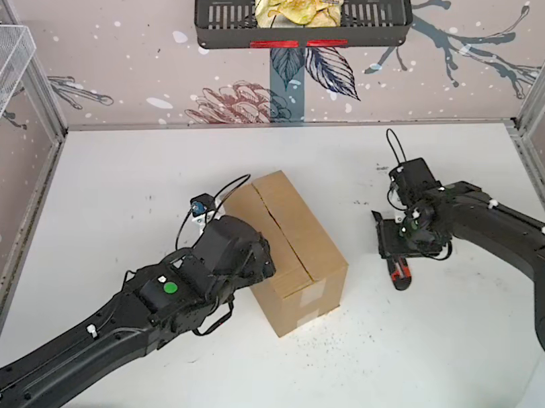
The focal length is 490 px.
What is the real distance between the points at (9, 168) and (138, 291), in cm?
80.8
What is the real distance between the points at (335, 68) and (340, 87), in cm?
6.1
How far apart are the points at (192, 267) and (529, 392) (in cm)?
44.9
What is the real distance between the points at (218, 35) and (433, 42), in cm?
50.5
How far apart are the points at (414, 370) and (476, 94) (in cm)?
70.3
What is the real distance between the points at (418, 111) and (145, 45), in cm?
69.3
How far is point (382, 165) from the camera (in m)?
1.158
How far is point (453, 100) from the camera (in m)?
1.236
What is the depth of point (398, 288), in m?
0.950
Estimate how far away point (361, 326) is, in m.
0.902
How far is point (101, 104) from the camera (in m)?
1.233
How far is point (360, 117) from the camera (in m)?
1.260
